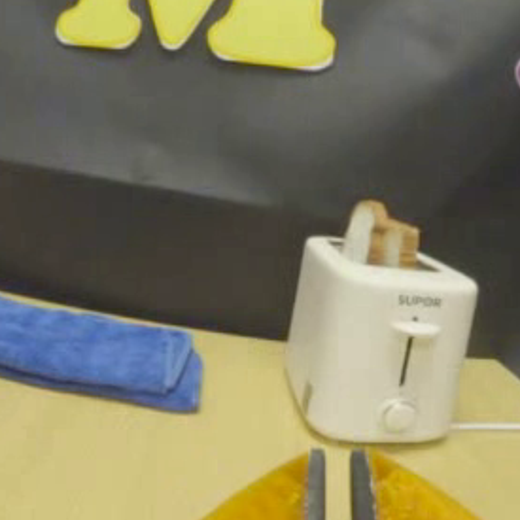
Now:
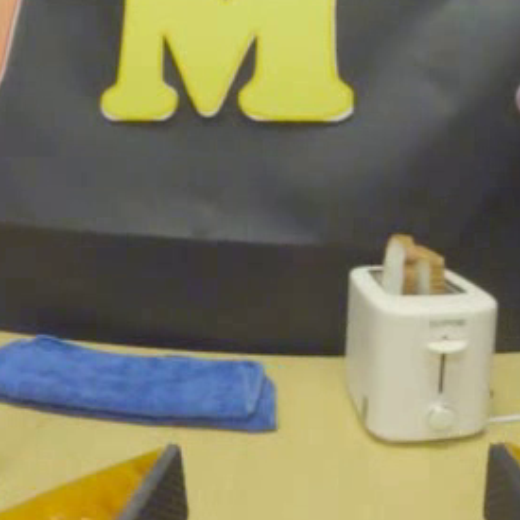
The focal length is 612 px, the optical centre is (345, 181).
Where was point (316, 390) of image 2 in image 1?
[250, 373]
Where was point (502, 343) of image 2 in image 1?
[474, 336]
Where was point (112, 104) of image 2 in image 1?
[69, 27]
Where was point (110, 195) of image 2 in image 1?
[48, 128]
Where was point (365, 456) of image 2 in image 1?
[295, 453]
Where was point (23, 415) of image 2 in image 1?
out of view
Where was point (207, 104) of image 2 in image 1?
[171, 37]
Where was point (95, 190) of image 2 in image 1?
[32, 121]
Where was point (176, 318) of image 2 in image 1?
[99, 277]
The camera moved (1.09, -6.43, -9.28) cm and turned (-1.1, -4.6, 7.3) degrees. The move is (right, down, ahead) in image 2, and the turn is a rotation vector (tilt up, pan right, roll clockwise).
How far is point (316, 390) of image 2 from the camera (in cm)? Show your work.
In image 1: (250, 373)
Lens distortion: too large to triangulate
Estimated depth ≈ 70.6 cm
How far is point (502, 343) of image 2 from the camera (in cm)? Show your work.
In image 1: (474, 336)
Lens distortion: too large to triangulate
Estimated depth ≈ 81.4 cm
